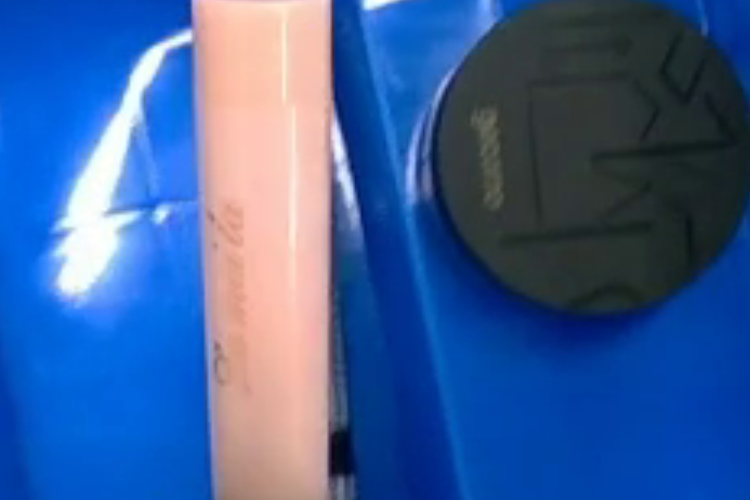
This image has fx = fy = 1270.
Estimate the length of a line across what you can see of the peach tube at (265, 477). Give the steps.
True size ≈ 1.2 cm
Edge pixels: (215, 477), (326, 477)
Apparent size = 326 − 215 = 111 px
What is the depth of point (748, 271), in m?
0.268
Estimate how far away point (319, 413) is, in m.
0.134
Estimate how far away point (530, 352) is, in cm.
27.0
